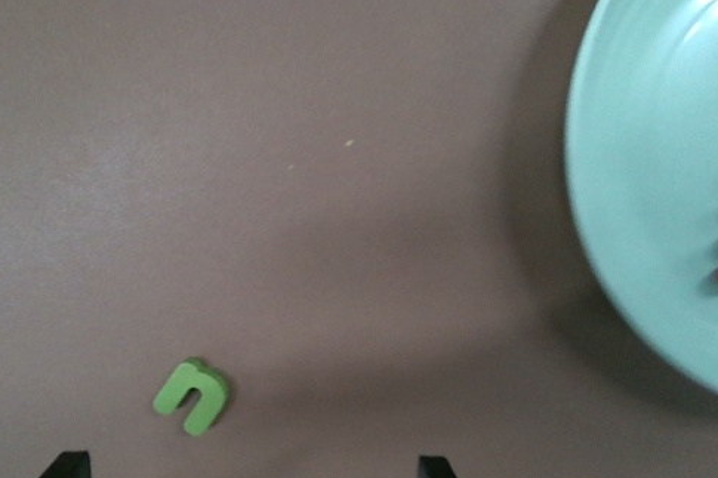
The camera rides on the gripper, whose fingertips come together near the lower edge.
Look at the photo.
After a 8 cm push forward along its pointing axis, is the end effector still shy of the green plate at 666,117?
no
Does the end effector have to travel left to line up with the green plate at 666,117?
no
